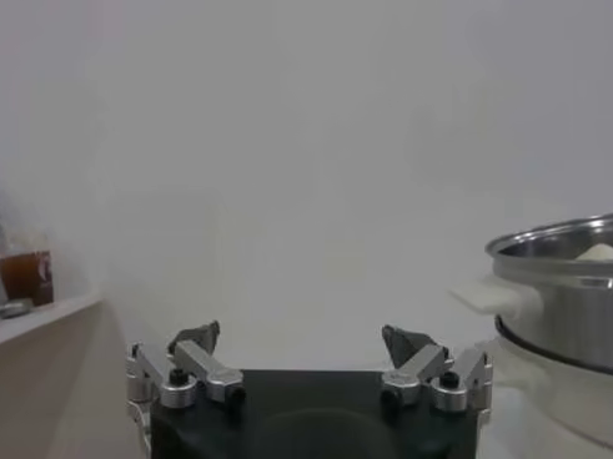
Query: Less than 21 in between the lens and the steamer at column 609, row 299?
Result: yes
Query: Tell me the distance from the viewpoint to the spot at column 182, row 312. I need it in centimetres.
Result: 72.6
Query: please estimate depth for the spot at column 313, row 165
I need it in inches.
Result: 27.3
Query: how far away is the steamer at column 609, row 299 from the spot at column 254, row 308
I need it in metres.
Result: 0.544
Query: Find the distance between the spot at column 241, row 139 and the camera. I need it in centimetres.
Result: 69.9
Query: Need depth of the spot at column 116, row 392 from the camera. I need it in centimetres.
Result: 74.5
